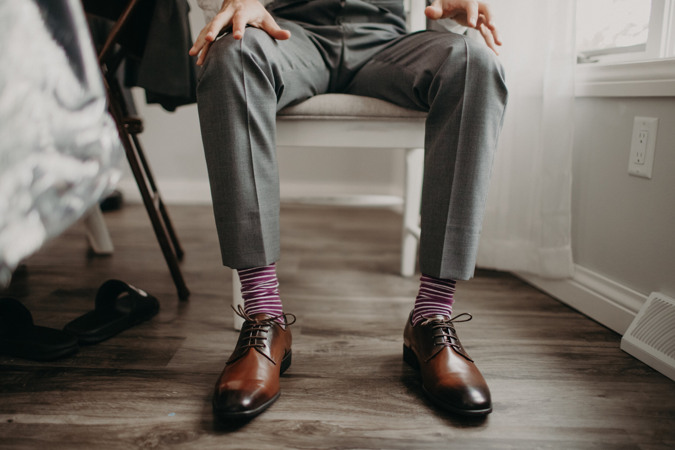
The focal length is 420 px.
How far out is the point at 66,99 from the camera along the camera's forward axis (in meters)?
0.28

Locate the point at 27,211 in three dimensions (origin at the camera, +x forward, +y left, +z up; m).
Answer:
(0.26, 0.19, 0.01)

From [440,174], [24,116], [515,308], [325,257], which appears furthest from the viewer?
[325,257]

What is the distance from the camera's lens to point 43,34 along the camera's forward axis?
0.26m

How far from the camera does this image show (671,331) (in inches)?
26.8

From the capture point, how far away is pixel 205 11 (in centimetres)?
82

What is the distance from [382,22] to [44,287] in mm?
978

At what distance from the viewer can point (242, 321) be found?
2.57ft

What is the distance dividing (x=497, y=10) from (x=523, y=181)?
1.28ft

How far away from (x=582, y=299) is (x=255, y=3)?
87 centimetres

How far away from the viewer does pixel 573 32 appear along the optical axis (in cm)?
86

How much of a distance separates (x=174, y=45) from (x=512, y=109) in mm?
761

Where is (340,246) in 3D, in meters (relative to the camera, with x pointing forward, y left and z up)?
(1.38, -0.01, -0.07)

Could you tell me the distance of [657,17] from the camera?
81 cm

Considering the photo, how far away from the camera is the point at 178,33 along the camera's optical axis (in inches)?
33.8

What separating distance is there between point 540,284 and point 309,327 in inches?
23.7

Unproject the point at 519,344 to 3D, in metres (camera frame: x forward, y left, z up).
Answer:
(0.77, -0.34, -0.22)

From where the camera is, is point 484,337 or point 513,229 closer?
point 484,337

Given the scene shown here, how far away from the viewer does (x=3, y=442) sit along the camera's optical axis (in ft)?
1.65

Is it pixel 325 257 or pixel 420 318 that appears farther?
pixel 325 257

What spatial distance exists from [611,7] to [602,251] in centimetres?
54

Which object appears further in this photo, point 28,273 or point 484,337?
point 28,273

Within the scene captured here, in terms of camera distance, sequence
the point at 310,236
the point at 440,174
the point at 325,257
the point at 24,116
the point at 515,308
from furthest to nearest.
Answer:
1. the point at 310,236
2. the point at 325,257
3. the point at 515,308
4. the point at 440,174
5. the point at 24,116
